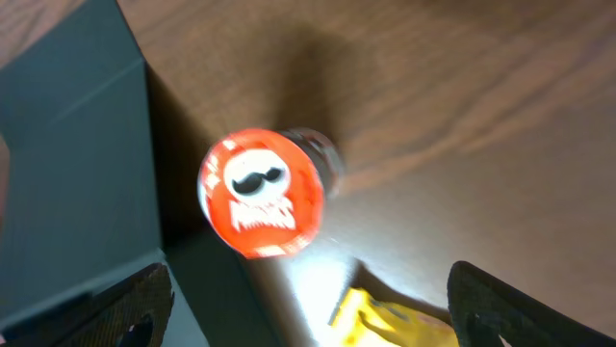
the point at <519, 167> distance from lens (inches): 9.0
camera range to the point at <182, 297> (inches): 8.5
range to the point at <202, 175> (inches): 6.8
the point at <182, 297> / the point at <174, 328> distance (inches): 1.0
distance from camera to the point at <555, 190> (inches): 8.8
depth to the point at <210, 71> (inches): 10.7
